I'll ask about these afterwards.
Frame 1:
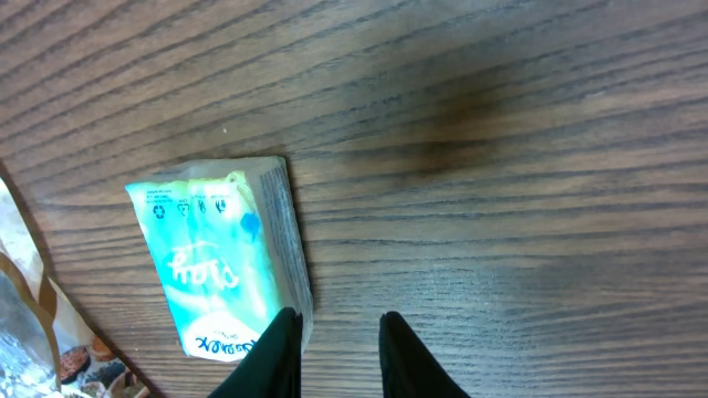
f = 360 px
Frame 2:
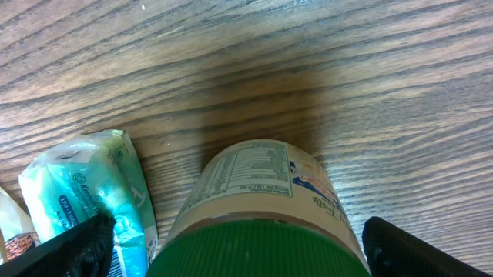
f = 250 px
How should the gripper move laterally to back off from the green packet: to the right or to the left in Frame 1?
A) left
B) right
B

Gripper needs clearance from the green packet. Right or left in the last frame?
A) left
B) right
B

